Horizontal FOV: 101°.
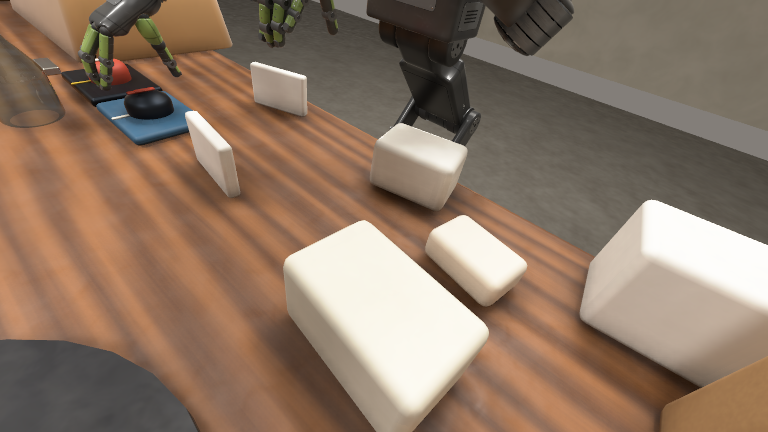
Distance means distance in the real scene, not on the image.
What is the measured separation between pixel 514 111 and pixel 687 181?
149.9 centimetres

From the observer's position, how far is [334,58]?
3570mm

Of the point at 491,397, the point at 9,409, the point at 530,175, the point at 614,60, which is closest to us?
the point at 9,409

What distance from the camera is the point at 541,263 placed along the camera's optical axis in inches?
19.31

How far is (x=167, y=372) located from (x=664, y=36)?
591.1 cm

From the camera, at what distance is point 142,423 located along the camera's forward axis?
249 mm

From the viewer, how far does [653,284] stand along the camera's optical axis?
0.340 meters

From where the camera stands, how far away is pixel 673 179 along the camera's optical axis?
8.421 feet

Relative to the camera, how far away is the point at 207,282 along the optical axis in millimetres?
383

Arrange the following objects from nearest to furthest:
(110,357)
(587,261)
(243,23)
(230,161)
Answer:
(110,357)
(230,161)
(587,261)
(243,23)

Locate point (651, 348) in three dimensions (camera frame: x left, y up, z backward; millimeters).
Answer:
(-315, -156, -377)

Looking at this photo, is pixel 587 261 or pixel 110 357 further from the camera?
pixel 587 261

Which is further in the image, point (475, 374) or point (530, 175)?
point (530, 175)

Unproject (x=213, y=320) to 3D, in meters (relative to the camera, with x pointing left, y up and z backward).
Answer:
(0.186, -0.114, -0.350)

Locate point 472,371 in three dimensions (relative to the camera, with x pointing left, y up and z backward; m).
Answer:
(-0.097, -0.170, -0.350)

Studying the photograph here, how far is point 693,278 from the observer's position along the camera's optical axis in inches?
12.49

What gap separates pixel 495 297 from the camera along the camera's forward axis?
15.53 inches

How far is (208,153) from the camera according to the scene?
0.478 metres

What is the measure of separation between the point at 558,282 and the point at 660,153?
11.179 ft

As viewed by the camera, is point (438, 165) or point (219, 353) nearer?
point (219, 353)

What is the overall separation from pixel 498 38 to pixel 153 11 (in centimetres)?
590.5

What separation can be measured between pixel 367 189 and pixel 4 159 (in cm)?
55.6

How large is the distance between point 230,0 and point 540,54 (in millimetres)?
4869
